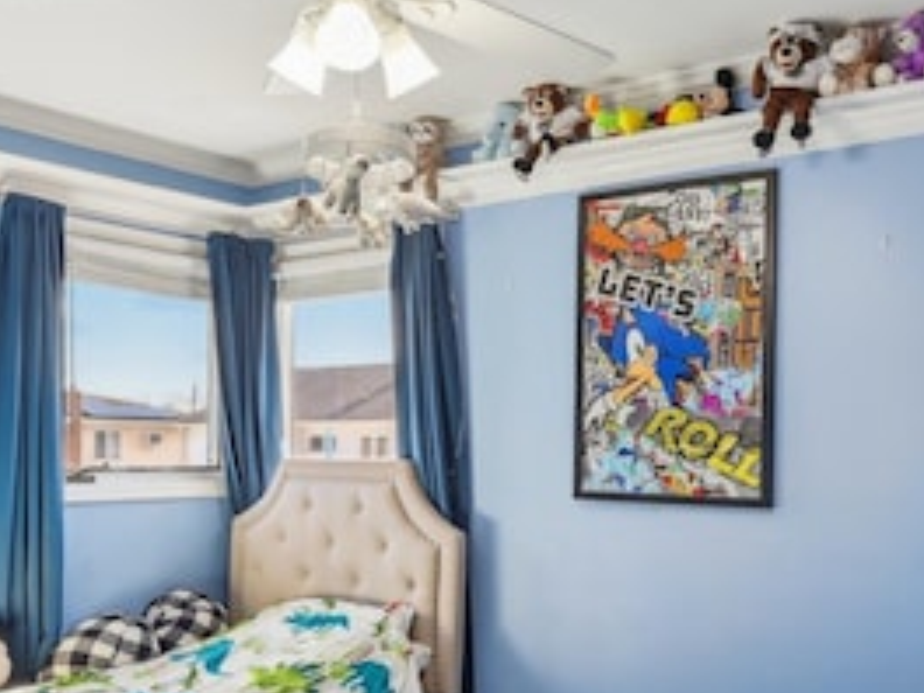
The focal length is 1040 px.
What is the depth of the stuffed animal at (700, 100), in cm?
316.6
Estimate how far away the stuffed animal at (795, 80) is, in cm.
288.7
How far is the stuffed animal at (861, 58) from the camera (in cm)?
282.2
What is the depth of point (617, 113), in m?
3.312
